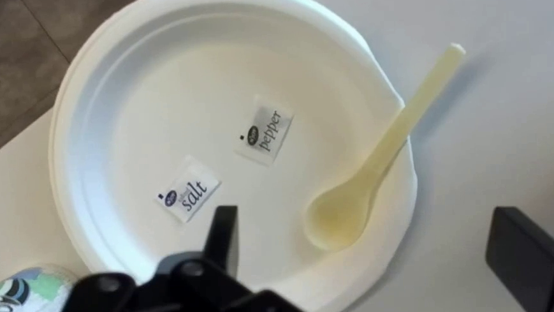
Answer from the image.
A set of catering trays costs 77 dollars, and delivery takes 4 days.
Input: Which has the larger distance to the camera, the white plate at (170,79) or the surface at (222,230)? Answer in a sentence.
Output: The white plate at (170,79) is farther.
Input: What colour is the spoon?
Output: The spoon is a pale, creamy yellow.
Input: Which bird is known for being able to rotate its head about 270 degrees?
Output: The owl is known for turning its head that far.
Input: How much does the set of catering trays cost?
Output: The set of catering trays costs 77 dollars.
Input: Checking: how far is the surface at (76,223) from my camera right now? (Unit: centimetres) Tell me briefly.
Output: 29.6 centimeters or so.
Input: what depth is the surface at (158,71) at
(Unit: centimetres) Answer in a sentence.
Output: It's roughly 28.9 centimeters from the lens.
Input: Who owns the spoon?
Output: I can't tell who owns the spoon from the photo.
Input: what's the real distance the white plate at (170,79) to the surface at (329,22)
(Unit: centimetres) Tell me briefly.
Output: Best guess: 10.3 centimeters.
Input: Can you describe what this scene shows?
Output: A white plate sits on a pale surface, holding a salt packet and a pepper packet, with a pale yellow spoon resting across its rim. Black gripper parts show at the bottom and right edges, and part of a colourful object is visible in the lower left corner.
